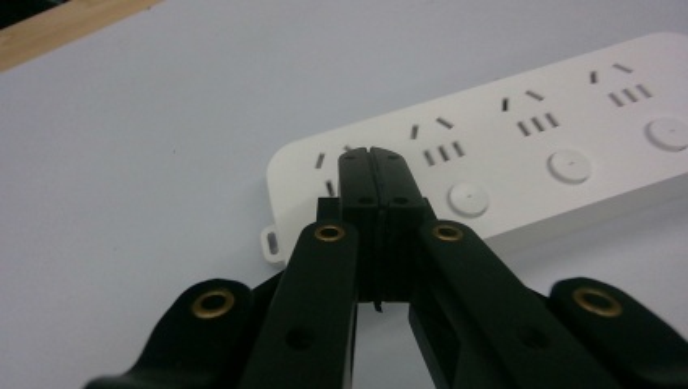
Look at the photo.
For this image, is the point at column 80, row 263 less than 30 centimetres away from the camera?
Yes

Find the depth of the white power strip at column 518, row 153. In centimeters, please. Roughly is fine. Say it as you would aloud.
Fourteen centimetres

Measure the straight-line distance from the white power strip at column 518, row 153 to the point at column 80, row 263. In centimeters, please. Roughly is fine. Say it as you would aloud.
Twenty-one centimetres

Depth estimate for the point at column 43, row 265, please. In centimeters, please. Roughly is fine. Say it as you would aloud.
Eighteen centimetres

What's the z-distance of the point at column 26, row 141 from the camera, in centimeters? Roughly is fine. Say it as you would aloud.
Twenty-two centimetres

